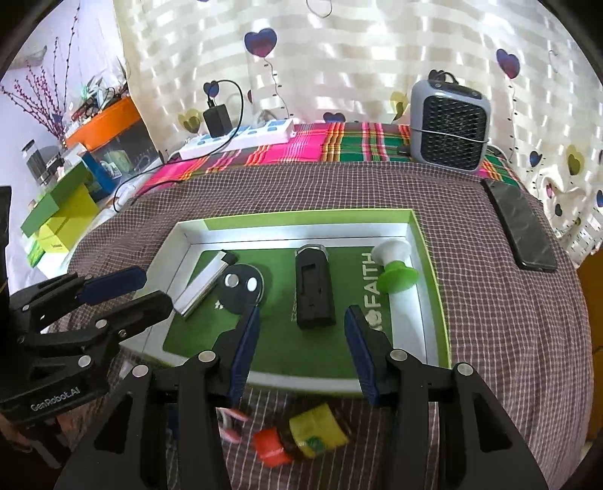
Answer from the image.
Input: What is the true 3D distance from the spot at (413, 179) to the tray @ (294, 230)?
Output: about 17.7 cm
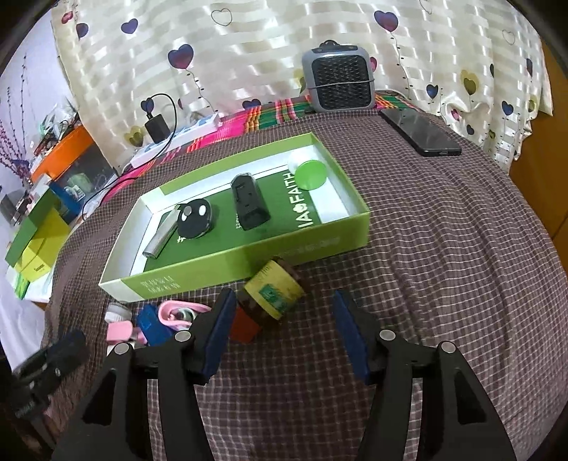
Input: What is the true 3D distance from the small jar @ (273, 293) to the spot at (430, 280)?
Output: about 11.0 cm
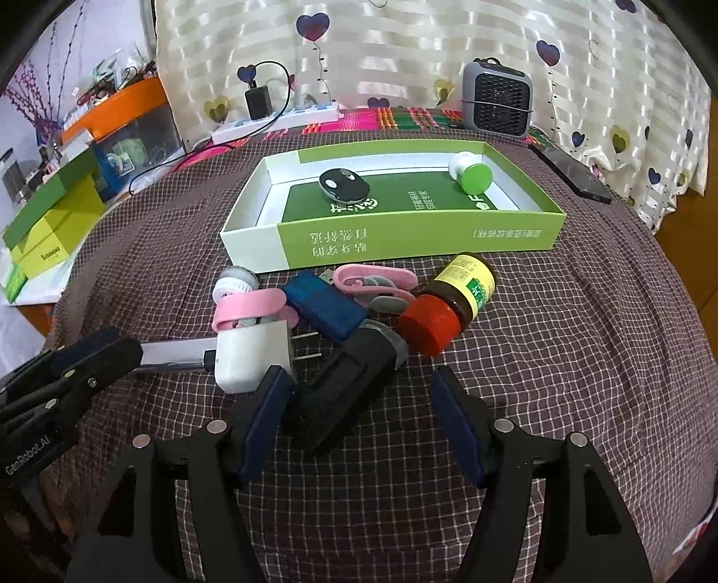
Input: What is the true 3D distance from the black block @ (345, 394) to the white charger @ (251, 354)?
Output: about 5.1 cm
